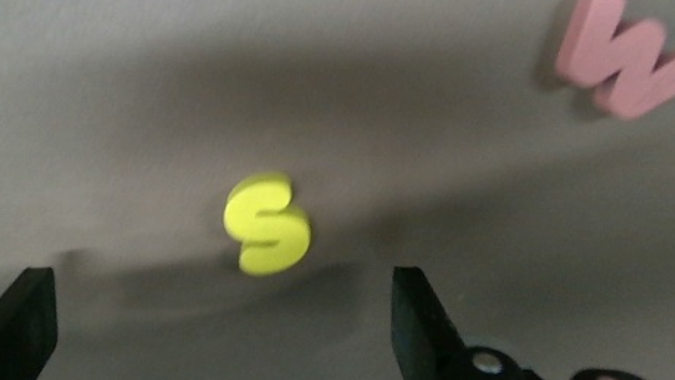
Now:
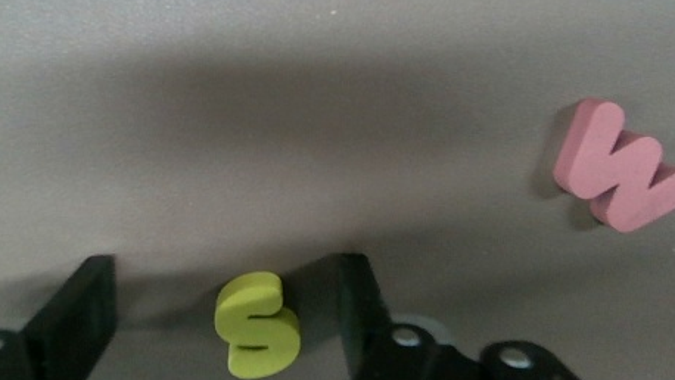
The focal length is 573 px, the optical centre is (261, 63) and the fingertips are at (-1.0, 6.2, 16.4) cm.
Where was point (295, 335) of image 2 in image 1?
[305, 230]
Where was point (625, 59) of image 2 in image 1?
out of view
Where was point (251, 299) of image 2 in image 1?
[259, 195]
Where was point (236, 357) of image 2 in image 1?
[247, 255]
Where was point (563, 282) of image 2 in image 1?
[570, 175]
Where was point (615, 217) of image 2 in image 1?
[618, 103]
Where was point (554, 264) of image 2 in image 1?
[560, 157]
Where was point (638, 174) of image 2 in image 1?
[641, 59]
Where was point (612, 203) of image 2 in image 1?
[615, 90]
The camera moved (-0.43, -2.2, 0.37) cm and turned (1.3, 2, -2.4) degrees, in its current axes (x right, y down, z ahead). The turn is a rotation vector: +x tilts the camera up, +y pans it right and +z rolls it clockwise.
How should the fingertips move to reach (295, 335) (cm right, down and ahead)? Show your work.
Same point in image 1: (305, 230)
Lens distortion: small
Corrected for the turn = (305, 230) rotated by (-1.3, -2, 2.4) degrees = (278, 245)
Disparity in y = 245 - 335 = -90 px
Pixels from centre = 245 - 63 = 182 px
Depth = (focal length * move down - pixels from centre * move ahead) / disparity = (573 * (-2.2) - 182 * 0.37) / (-90) = (-1260.6 - 67.34) / (-90) = -1327.94 / (-90) = 14.8 cm
Right of the camera = (x - centre x) * depth / focal length = (295 - 261) * 14.8 / 573 = 0.9 cm
Down from the camera = (y - centre y) * depth / focal length = (335 - 63) * 14.8 / 573 = 7.0 cm
Offset = (right, down, depth) - fingertips = (0.9, 7.0, 14.8) - (-1.0, 6.2, 16.4) = (1.9, 0.8, -1.6) cm
Between the fingers? yes
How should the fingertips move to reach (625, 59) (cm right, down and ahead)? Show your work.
Same point in image 1: out of view, so can't triangulate
Depth ≈ 14.8 cm
Right of the camera = (x - centre x) * depth / focal length = (625 - 261) * 14.8 / 573 = 9.4 cm
Down from the camera = (y - centre y) * depth / focal length = (59 - 63) * 14.8 / 573 = -0.1 cm
Offset = (right, down, depth) - fingertips = (9.4, -0.1, 14.8) - (-1.0, 6.2, 16.4) = (10.4, -6.3, -1.6) cm
Between the fingers? no
